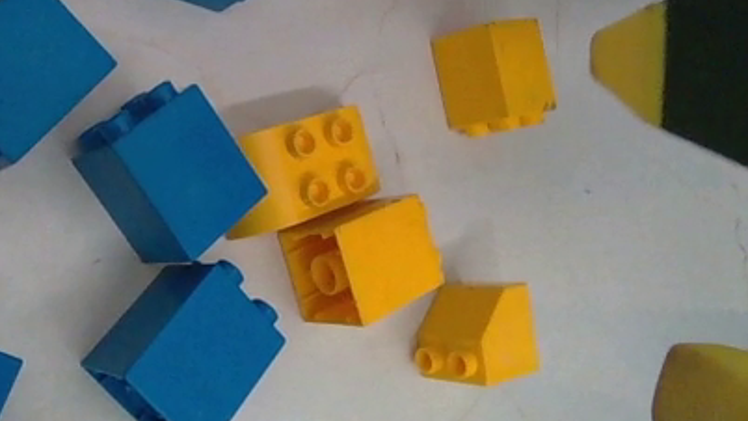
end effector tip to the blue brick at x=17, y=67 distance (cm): 11.5
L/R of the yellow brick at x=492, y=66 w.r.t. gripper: right
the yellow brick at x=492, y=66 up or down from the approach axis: down
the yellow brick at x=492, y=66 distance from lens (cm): 28.3
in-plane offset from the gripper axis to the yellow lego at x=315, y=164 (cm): 1.0 to the right, 4.6 down
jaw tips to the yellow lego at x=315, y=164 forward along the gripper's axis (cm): 13.8
